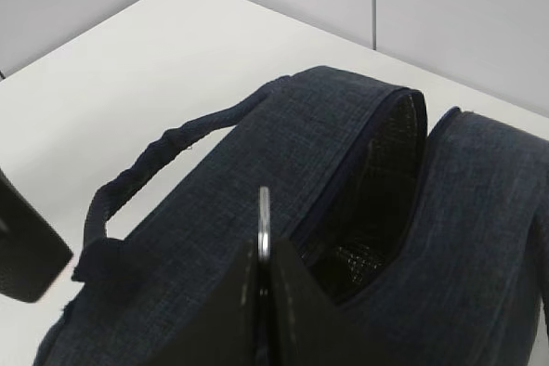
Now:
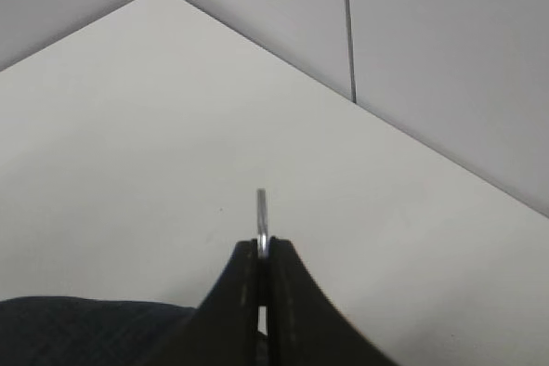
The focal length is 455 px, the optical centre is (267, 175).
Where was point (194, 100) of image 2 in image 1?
[239, 61]
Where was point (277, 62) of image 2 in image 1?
[303, 27]
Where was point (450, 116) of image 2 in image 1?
[457, 48]
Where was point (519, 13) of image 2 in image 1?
out of view
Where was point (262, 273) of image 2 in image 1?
on the gripper
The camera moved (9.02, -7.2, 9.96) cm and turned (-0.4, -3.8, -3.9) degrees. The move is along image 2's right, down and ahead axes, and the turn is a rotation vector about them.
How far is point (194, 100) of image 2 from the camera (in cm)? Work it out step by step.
Same point in image 1: (239, 61)
Lens distortion: small
Without the rotation = (239, 61) rotated by (0.4, 3.8, 3.9) degrees = (277, 57)
Disparity in x = 277 - 194 = 83 px
Pixels from centre = 277 - 267 = 10 px
Depth = (focal length × move right - pixels from centre × move ahead) / disparity = (455 × 9.02 - 10 × 9.96) / 83 = (4104.1 - 99.6) / 83 = 4004.5 / 83 = 48.2 cm
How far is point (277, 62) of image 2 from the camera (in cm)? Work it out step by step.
Same point in image 1: (303, 27)
Lens distortion: small
Without the rotation = (303, 27) rotated by (0.4, 3.8, 3.9) degrees = (344, 26)
Disparity in x = 344 - 277 = 67 px
Pixels from centre = 344 - 267 = 77 px
Depth = (focal length × move right - pixels from centre × move ahead) / disparity = (455 × 9.02 - 77 × 9.96) / 67 = (4104.1 - 766.92) / 67 = 3337.18 / 67 = 49.8 cm
